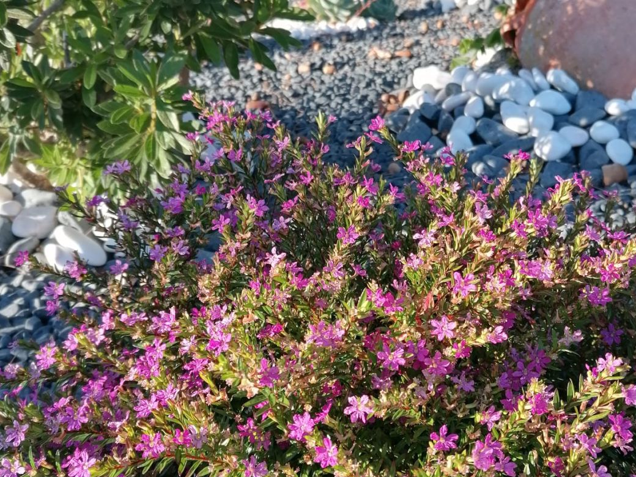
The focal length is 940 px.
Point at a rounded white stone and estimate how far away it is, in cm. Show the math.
Pixel: (81, 245)
Endpoints: (55, 229), (106, 261)
Apparent span = √((106 - 55)² + (261 - 229)²) = 60 px
Real span ≈ 7.0 cm
Depth = focal length × real span / apparent span = 940 × 7.0 / 60 = 109.7 cm
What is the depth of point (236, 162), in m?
0.847
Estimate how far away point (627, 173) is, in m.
1.217
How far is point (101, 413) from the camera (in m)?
0.713
